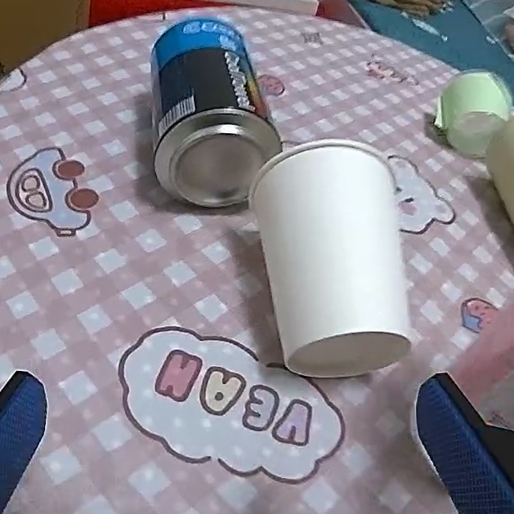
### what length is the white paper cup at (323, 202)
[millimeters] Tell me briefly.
It's 102 millimeters long.

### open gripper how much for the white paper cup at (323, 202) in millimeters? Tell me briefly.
57 millimeters

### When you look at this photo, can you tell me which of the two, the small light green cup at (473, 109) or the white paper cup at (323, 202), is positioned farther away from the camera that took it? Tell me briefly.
The small light green cup is further away.

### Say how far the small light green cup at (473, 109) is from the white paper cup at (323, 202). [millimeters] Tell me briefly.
My estimate is 215 millimeters.

